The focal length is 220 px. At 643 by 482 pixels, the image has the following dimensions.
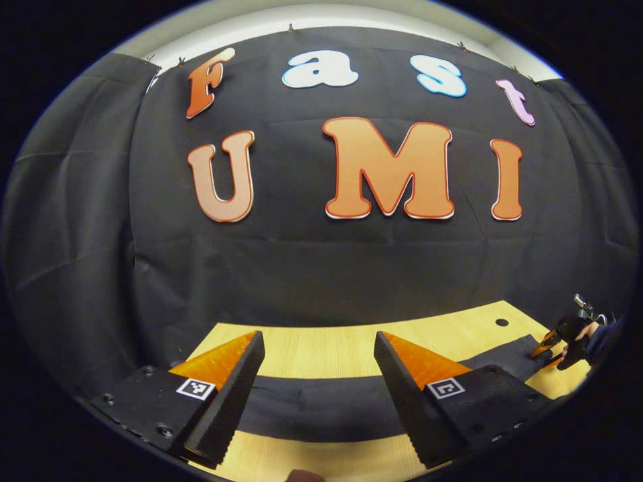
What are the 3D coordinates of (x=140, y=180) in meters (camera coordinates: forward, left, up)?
(0.544, 0.658, 0.258)

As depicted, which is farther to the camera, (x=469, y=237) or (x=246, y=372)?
(x=469, y=237)

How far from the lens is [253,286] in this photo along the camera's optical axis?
1.828 feet

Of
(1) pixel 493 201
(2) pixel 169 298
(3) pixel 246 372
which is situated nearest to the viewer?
(3) pixel 246 372

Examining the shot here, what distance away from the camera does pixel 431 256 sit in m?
0.484

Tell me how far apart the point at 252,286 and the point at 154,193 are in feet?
1.675

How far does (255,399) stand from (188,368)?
42.1 centimetres

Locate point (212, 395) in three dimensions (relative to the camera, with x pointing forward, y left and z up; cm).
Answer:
(6.0, 4.6, -7.5)

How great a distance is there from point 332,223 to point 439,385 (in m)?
0.453

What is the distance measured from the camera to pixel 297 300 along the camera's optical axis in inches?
21.74

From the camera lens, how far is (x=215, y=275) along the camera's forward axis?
58.0 centimetres

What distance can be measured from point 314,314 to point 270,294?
0.448 ft

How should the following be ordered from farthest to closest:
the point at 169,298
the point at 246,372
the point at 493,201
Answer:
1. the point at 169,298
2. the point at 493,201
3. the point at 246,372

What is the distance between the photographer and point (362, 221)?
48.7 centimetres

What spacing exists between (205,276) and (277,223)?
310 mm

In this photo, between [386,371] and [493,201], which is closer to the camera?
[386,371]

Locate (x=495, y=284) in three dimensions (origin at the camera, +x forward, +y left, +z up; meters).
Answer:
(0.486, -0.539, -0.148)

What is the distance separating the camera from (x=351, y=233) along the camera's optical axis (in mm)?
495

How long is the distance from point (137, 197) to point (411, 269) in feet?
3.072

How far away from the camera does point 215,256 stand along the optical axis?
566 mm

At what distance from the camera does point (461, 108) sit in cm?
36.6

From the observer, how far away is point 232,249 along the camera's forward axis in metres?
0.547
